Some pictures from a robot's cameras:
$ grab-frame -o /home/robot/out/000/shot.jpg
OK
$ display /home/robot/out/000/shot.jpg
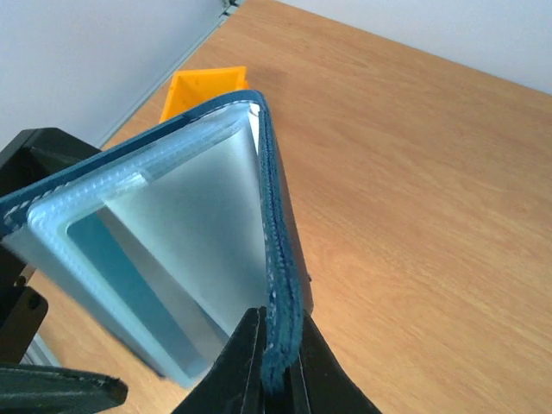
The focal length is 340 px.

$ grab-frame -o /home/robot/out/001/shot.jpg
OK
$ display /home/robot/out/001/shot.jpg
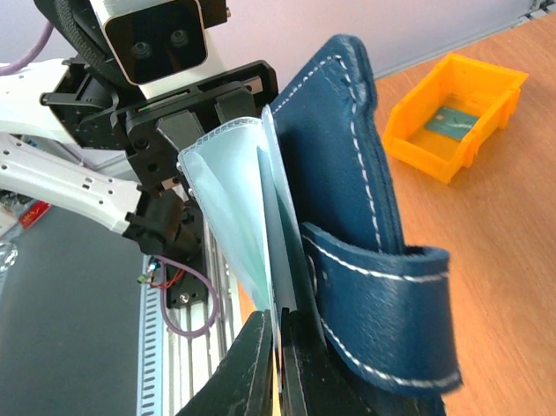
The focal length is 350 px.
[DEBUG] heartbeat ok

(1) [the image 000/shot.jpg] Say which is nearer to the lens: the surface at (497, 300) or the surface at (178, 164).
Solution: the surface at (178, 164)
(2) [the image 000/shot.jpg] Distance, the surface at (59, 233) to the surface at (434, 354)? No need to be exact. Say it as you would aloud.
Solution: forty centimetres
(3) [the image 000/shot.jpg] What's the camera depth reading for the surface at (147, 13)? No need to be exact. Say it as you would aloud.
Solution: sixty-one centimetres
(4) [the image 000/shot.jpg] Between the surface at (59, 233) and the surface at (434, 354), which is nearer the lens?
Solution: the surface at (59, 233)
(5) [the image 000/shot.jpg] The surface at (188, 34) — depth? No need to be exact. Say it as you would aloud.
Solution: seventy-one centimetres
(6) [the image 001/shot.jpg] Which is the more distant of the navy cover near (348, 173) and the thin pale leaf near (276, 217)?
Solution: the thin pale leaf
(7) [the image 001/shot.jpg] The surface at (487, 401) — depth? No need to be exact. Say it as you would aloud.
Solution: thirty-seven centimetres
